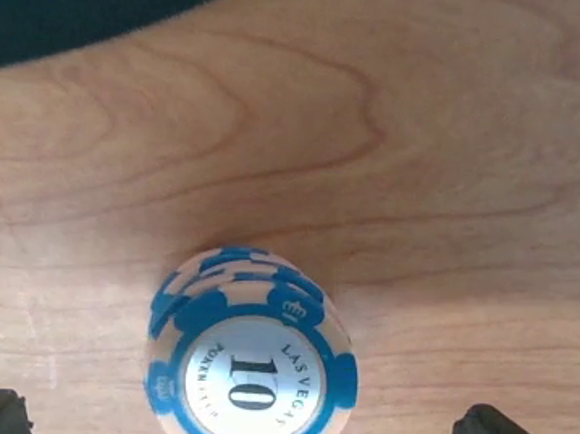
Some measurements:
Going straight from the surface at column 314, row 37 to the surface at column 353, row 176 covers 1.2 inches.
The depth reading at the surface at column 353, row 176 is 5.5 inches.
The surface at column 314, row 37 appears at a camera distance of 5.2 inches.
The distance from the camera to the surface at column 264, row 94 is 5.3 inches.
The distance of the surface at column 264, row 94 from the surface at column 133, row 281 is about 2.0 inches.
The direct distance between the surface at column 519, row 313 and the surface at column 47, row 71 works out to 4.6 inches.
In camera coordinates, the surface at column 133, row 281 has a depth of 5.6 inches.
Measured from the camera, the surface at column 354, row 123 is 5.4 inches away.
